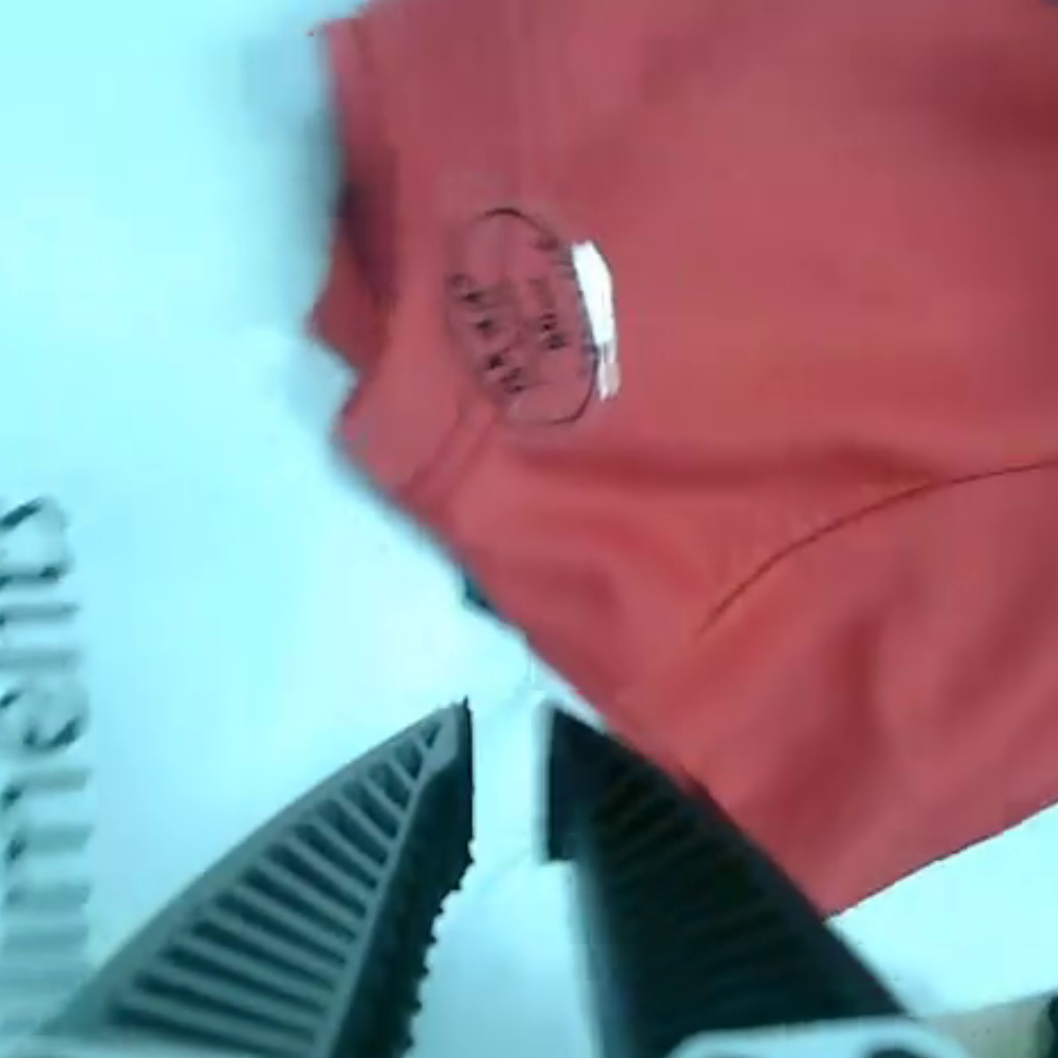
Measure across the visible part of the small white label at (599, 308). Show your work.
Actual size ≈ 2.8 cm
Endpoints: (586, 241), (615, 390)
Size in pixels = √((615 − 586)² + (390 − 241)²) = 152 px
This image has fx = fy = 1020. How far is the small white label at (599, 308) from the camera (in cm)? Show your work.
Distance from the camera = focal length × actual size ÷ size in pixels = 1020 × 2.8 ÷ 152 = 18.8 cm
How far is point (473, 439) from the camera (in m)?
0.193
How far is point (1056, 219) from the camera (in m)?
0.187
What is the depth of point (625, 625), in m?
0.206
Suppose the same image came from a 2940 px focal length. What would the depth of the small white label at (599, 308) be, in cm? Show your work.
Distance from the camera = focal length × actual size ÷ size in pixels = 2940 × 2.8 ÷ 152 = 54.2 cm
